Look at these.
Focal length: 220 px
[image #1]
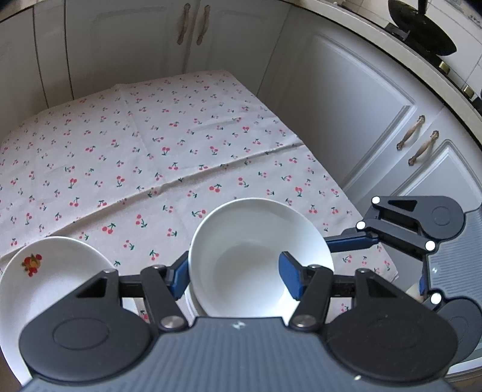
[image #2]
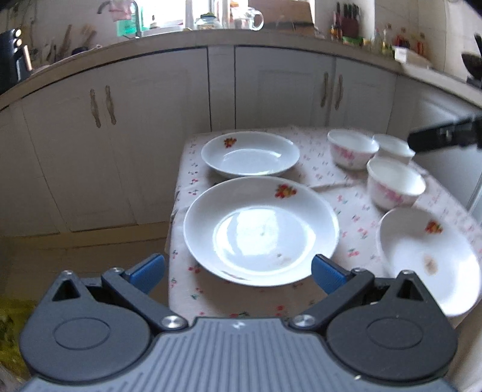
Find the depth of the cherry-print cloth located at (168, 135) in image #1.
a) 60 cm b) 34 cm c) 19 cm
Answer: b)
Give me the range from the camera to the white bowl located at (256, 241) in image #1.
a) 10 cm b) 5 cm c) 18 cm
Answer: c)
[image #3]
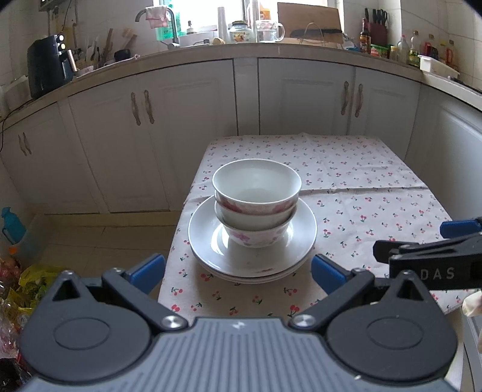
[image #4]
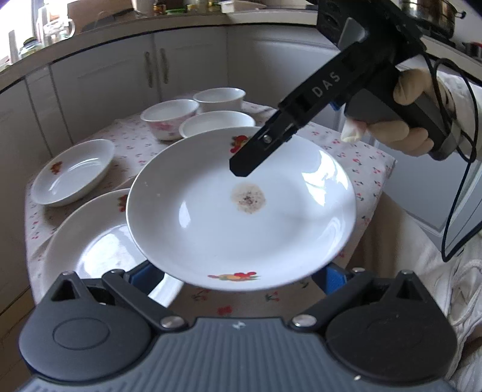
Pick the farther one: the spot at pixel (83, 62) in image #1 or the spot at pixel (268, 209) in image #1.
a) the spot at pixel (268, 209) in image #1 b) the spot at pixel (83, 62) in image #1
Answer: b)
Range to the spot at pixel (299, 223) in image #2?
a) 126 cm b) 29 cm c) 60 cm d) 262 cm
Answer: b)
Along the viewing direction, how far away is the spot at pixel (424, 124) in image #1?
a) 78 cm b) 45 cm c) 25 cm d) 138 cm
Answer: b)
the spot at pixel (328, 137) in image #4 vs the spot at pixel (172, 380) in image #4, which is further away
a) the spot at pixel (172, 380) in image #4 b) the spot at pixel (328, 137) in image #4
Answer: b)
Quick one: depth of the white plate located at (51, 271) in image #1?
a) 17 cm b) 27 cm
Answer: a)
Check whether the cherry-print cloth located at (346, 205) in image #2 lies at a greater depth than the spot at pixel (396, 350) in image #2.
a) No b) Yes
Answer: b)
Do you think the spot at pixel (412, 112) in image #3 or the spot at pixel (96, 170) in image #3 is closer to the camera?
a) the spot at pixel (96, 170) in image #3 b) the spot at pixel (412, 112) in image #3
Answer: b)
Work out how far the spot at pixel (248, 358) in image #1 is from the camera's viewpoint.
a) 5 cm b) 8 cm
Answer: a)
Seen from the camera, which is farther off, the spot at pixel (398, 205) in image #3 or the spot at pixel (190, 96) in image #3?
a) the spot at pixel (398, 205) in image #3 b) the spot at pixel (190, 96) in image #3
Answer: b)
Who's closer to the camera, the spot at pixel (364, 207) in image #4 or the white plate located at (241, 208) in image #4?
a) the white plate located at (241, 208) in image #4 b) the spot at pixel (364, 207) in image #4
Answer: a)
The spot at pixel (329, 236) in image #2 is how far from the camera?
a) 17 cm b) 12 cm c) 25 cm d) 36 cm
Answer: c)
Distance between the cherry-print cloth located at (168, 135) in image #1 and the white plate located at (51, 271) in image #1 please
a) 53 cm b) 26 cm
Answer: b)
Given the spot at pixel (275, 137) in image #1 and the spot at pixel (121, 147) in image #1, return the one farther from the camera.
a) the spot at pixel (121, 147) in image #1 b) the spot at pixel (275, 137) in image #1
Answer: b)
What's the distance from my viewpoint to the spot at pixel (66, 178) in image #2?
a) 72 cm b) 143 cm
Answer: a)
